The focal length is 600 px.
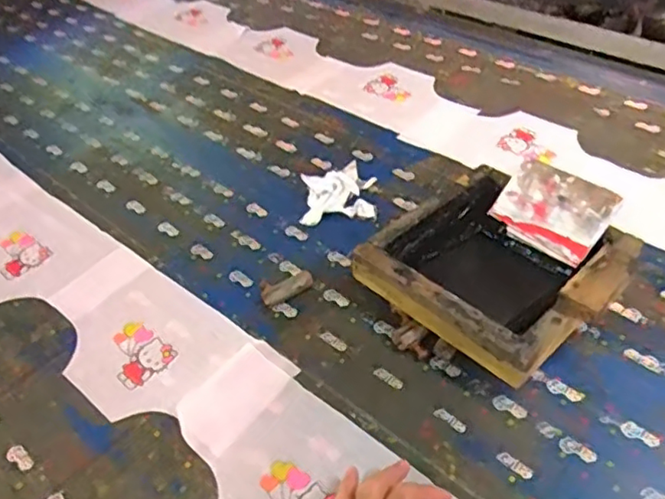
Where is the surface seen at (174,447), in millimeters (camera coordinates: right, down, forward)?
(-158, 197, 597)

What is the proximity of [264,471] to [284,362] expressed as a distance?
122 mm

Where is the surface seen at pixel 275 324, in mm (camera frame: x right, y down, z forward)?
(-67, 88, 703)

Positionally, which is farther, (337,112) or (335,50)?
(335,50)

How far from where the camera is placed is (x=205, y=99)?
1.09m

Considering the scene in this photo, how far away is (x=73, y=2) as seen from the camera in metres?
1.47

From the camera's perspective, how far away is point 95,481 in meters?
0.58

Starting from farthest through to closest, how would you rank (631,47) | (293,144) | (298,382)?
(631,47), (293,144), (298,382)

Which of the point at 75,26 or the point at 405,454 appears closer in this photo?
the point at 405,454

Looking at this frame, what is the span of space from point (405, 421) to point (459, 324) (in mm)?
111

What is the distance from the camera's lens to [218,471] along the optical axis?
579mm

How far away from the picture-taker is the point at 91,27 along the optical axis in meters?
1.48

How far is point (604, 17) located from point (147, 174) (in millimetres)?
1544

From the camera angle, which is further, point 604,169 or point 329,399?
point 604,169

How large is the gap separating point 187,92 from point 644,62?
859 millimetres

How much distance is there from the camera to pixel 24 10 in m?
1.46

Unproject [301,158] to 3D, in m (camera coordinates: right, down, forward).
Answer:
(-0.048, -0.141, 0.923)

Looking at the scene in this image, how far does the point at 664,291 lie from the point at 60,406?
2.272 feet

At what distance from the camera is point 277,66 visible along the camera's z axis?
115.5 centimetres

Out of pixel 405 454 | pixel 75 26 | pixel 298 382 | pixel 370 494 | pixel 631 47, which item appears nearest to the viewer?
pixel 370 494

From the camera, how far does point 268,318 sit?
2.326 feet

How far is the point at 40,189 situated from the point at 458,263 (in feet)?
2.04

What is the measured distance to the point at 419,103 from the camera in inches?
40.50
